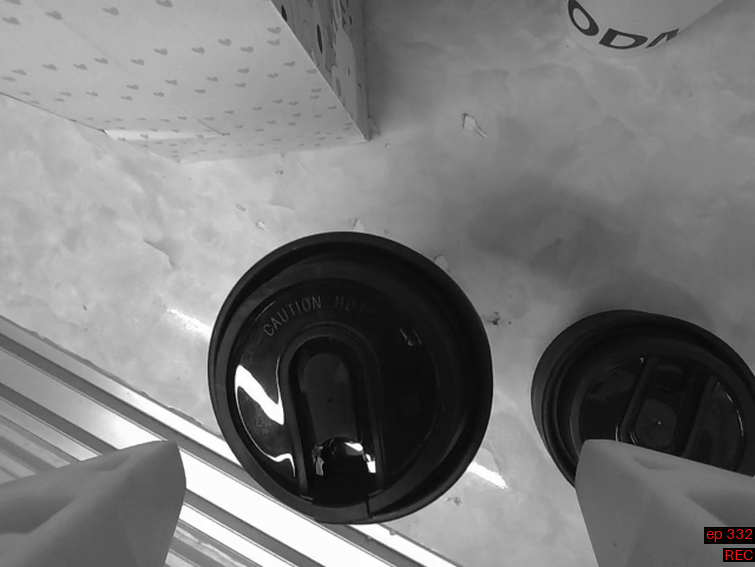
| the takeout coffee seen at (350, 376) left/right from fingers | 0.8 centimetres to the left |
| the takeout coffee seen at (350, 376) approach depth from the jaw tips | 3.3 centimetres |
